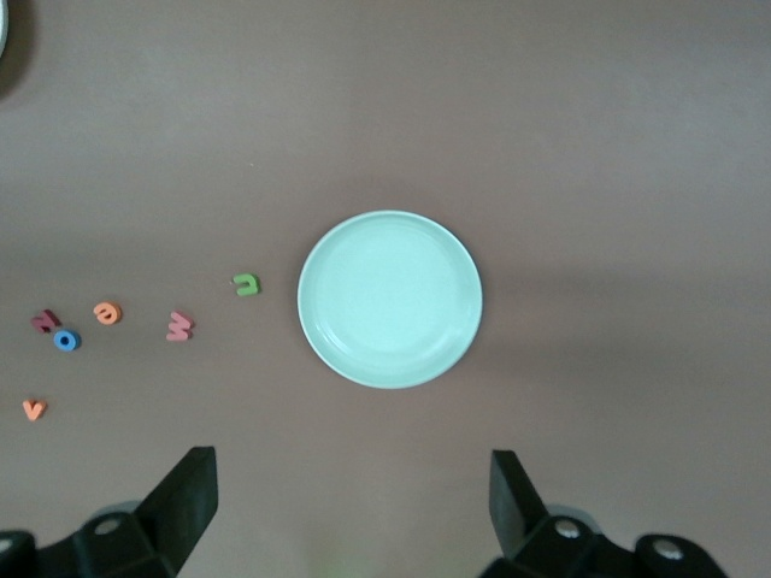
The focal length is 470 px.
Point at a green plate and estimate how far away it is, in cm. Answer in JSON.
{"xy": [388, 299], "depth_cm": 52.1}
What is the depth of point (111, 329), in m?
0.54
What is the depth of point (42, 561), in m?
0.10
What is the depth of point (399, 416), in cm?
56.3
